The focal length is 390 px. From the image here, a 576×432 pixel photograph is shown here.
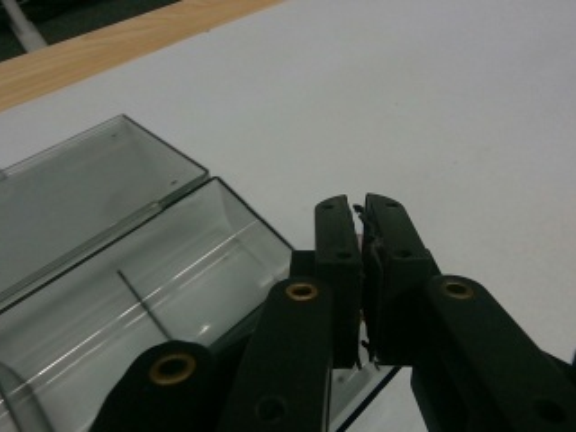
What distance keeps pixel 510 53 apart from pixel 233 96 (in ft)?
0.82

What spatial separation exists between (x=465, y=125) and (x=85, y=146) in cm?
26.9

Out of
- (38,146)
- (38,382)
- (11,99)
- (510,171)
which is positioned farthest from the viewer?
(11,99)

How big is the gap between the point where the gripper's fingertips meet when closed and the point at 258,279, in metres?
0.11

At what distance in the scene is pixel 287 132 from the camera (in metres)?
0.28

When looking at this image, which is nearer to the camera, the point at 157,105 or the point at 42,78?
the point at 157,105

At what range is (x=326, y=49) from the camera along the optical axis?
1.113 feet

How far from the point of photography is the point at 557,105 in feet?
0.96

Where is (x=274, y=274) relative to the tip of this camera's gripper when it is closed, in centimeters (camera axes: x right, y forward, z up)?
(-2.6, 10.1, -2.4)

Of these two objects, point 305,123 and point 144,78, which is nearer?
point 305,123

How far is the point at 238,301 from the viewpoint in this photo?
0.21 m

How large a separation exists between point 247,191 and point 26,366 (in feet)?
0.47

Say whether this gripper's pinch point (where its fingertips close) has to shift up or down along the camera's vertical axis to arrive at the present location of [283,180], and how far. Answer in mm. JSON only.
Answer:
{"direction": "up", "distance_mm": 30}

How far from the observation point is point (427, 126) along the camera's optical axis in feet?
0.92

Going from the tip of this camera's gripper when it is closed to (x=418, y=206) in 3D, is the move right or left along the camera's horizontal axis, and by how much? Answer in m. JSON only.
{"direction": "right", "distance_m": 0.064}

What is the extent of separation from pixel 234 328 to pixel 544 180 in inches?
8.69

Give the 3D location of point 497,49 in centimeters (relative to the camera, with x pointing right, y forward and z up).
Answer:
(18.9, 33.6, 15.0)

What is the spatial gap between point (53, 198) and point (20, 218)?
0.02 meters

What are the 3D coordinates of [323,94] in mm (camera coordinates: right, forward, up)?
(28, 304, 95)

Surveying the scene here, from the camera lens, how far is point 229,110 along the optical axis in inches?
11.60

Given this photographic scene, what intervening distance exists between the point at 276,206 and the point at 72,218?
12.0 centimetres

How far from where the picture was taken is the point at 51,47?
14.72 inches

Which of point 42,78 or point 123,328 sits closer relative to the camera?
point 123,328

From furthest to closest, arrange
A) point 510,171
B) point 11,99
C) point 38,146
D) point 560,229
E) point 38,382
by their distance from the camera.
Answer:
1. point 11,99
2. point 38,146
3. point 510,171
4. point 560,229
5. point 38,382

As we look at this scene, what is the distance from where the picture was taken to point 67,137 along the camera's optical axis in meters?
0.28

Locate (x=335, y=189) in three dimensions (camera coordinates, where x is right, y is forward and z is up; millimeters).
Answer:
(31, 249, 17)

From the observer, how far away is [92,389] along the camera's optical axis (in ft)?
0.61
